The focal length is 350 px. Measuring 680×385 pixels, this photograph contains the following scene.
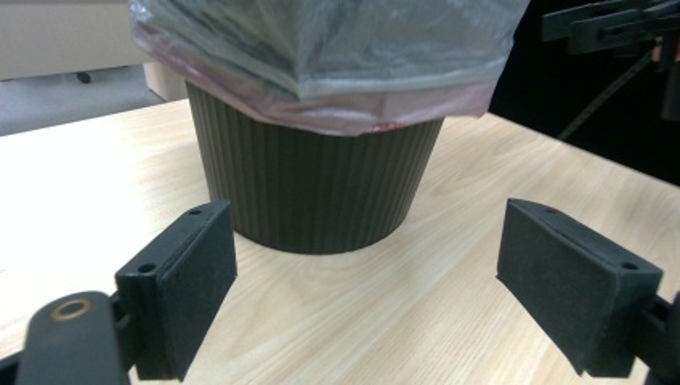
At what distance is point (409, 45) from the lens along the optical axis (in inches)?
7.00

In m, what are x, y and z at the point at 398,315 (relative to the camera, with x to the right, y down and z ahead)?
(0.040, 0.084, 0.240)

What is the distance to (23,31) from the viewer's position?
3.778ft

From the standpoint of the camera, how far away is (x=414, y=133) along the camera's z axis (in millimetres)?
231

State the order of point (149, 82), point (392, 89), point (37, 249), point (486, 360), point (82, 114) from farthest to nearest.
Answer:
point (149, 82), point (82, 114), point (37, 249), point (486, 360), point (392, 89)

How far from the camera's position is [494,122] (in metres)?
0.532

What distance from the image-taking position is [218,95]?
0.637ft

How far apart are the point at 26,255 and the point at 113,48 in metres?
1.434

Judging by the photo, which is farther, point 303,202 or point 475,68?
point 303,202

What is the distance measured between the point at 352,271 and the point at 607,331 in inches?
8.19

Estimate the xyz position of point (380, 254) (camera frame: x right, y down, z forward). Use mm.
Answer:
(33, 50, 284)

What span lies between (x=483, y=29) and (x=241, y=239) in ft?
0.725

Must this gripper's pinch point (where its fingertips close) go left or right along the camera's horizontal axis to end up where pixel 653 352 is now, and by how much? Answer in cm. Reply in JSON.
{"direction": "right", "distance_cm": 4.5}

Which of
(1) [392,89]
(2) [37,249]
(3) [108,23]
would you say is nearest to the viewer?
(1) [392,89]

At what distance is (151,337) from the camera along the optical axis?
0.066 meters

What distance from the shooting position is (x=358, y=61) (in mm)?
176

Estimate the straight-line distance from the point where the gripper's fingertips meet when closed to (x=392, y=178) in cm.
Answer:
13.8

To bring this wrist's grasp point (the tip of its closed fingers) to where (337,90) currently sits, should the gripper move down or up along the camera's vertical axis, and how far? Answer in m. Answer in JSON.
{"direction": "up", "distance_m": 0.060}

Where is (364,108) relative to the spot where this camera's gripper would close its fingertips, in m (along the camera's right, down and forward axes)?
(0.004, -0.054, 0.078)

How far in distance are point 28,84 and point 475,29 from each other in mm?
2475

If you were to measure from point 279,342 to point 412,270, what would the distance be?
4.57 inches

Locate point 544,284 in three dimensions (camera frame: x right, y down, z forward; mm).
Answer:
(47, 21, 80)

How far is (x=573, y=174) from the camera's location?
432mm

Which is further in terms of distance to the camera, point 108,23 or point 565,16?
point 108,23

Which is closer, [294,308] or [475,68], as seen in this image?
[475,68]

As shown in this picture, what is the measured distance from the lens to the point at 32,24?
1159 mm

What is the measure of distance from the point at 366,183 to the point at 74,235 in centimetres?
22.6
